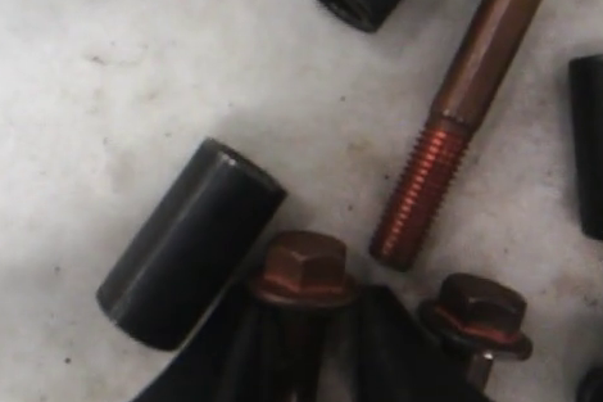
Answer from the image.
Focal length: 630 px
**Question:** From end to end, how long is the sleeve, in centimetres? Round it. Write numbers in words.
**Answer:** three centimetres

**Question:** is the sleeve thinner than 3.1 centimetres across
(Y/N)
**Answer:** Y

**Question:** depth of the long bolt
Use centimetres. Round it. Write numbers in words.
**Answer:** eleven centimetres

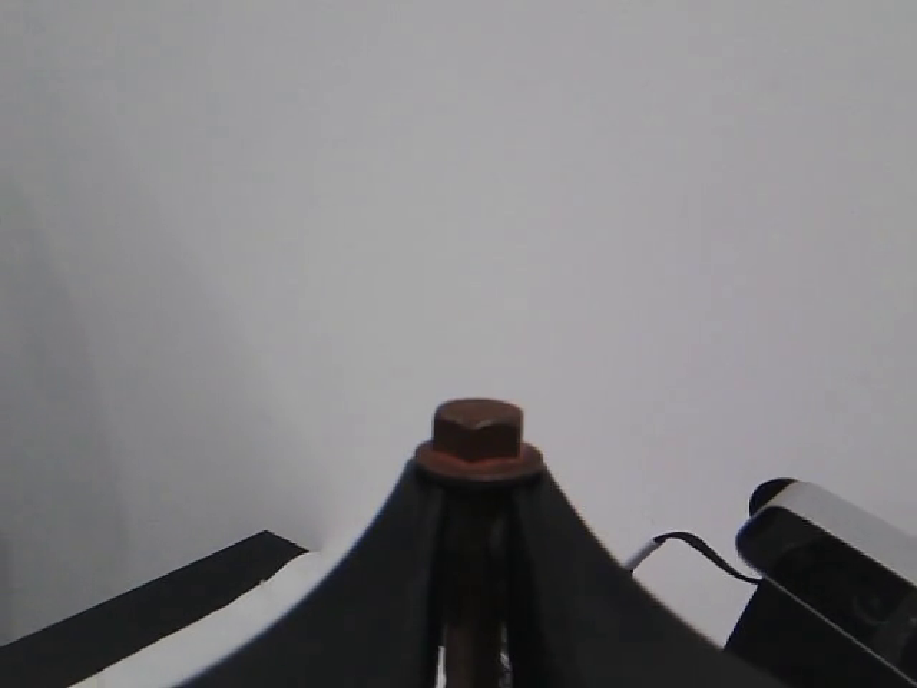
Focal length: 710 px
**Question:** depth of the rusty bolt
Use centimetres. Round it. Write numbers in words.
**Answer:** ten centimetres

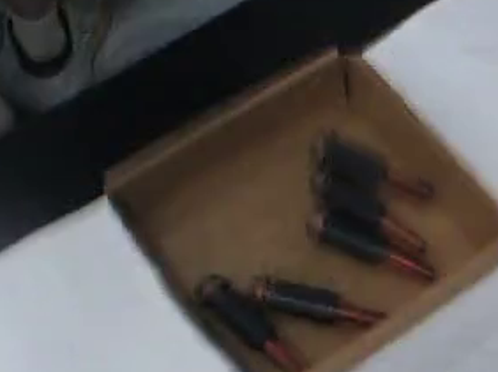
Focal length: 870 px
**Question:** depth of the box
Use centimetres. Round it. Write numbers in words.
**Answer:** forty-nine centimetres

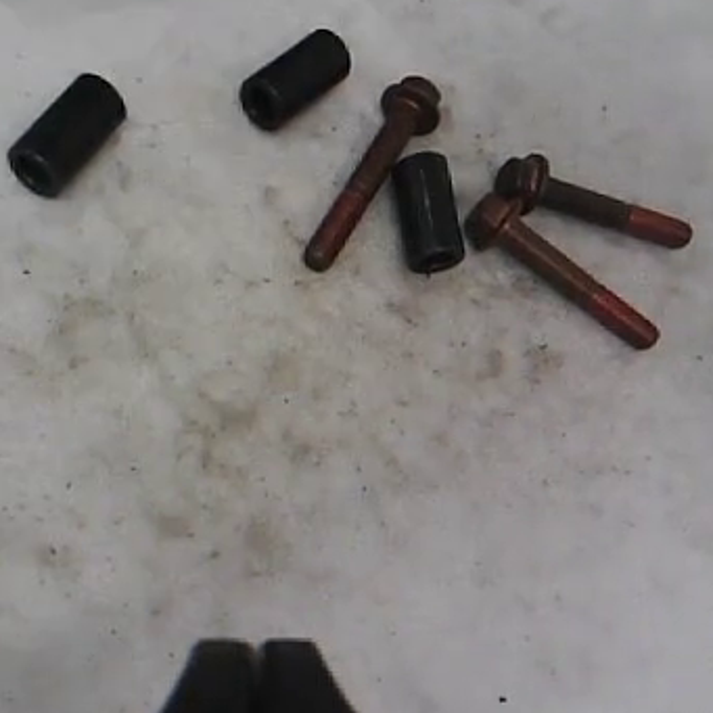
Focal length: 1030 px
**Question:** depth of the lone bolt
Use centimetres. Round it. Write numbers in words.
**Answer:** thirty-two centimetres

